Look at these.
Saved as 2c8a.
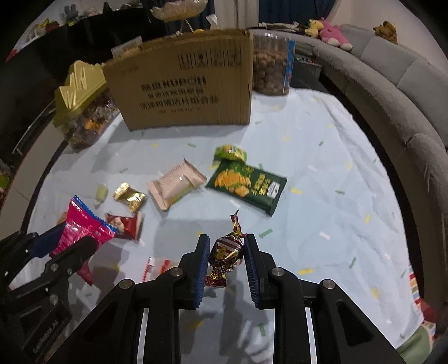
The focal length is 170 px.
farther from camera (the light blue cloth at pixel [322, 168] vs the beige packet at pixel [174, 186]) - The light blue cloth.
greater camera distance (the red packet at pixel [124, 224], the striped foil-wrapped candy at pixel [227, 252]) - The red packet.
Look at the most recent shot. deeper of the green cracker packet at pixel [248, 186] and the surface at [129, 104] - The surface at [129, 104].
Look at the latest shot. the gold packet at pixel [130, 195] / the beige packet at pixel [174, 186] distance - 0.068 metres.
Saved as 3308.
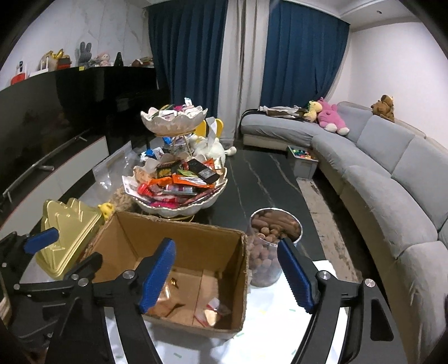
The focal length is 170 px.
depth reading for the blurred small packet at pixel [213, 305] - 0.272 metres.
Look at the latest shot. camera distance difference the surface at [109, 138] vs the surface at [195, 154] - 0.697 metres.
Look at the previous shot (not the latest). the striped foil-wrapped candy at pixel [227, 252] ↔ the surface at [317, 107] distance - 0.351 metres.
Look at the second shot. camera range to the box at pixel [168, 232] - 0.269 metres.
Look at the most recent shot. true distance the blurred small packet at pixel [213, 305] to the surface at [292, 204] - 0.423 metres.
